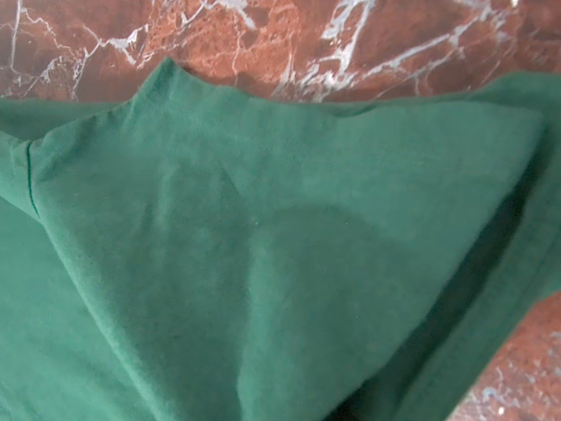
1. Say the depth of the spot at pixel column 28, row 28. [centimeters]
~30.2 cm
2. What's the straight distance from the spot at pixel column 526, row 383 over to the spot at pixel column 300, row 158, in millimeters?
~124 mm
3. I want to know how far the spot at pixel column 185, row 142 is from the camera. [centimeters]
~21.5 cm
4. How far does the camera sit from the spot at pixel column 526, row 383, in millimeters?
~147 mm
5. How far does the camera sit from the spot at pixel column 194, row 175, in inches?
~8.1 in
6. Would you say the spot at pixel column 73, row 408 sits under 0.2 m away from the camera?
no
